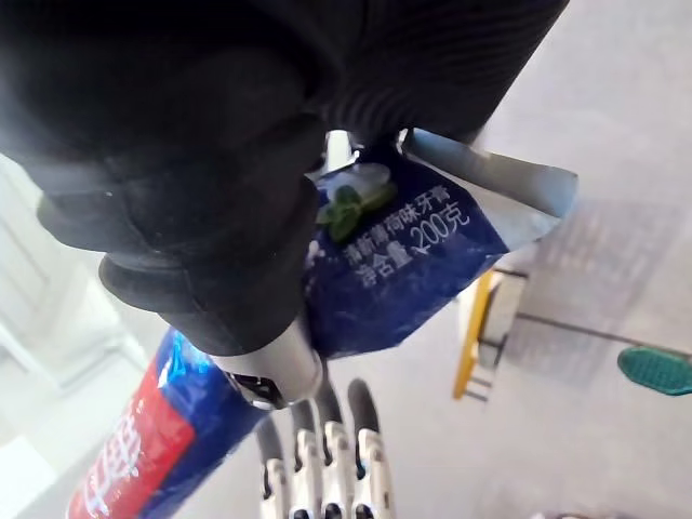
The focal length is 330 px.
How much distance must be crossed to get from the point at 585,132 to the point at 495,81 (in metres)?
0.314

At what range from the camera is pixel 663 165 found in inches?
11.22

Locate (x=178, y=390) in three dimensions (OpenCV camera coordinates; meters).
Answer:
(-0.041, 0.031, 0.085)

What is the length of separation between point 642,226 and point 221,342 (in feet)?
1.357

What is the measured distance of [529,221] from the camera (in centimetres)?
10.4

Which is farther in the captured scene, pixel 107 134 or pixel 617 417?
pixel 617 417

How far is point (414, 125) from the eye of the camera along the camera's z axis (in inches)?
3.34

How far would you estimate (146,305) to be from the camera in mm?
66

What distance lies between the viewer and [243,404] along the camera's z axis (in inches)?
3.11

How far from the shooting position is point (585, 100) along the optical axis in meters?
0.291

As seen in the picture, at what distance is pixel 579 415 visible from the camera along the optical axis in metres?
0.466

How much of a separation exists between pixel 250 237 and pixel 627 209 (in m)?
0.400

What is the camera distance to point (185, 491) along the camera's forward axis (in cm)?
13.7

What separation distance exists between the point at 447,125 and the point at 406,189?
0.063 ft

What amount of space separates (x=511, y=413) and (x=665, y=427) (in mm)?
189

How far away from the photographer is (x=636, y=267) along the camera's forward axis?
33.6cm

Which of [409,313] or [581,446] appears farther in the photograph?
[581,446]

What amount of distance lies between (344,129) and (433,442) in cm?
74.6

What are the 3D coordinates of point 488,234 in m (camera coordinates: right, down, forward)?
(0.048, -0.012, 0.102)

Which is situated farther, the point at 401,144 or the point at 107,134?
the point at 401,144

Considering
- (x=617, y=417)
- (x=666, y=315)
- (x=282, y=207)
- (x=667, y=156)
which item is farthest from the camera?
(x=617, y=417)

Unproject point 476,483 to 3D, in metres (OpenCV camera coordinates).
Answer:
(0.299, 0.449, 0.685)

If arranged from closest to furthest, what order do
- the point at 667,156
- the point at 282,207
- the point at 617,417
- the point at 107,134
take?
the point at 107,134 < the point at 282,207 < the point at 667,156 < the point at 617,417
